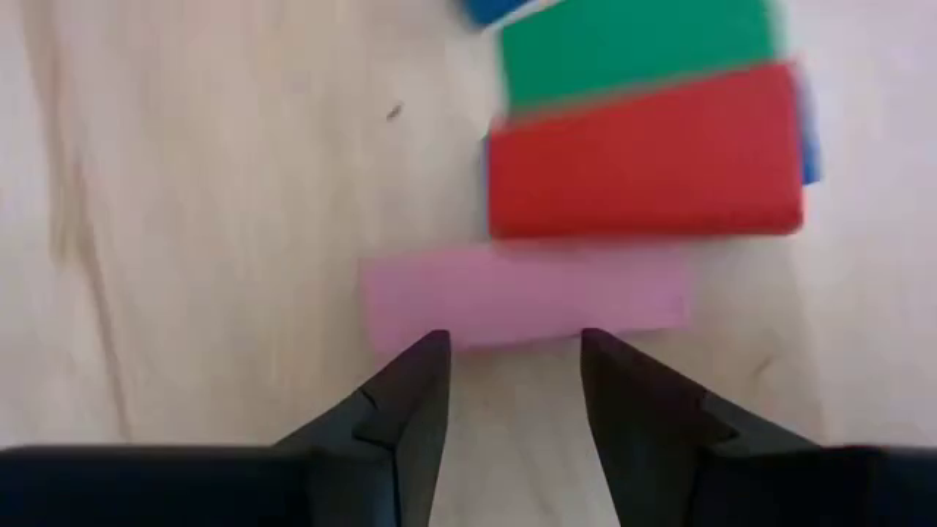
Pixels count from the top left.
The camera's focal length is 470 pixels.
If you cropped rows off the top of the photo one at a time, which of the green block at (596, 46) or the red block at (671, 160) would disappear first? the green block
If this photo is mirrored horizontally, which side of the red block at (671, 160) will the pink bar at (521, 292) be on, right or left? right
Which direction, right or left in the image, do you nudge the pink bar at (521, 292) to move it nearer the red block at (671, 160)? right
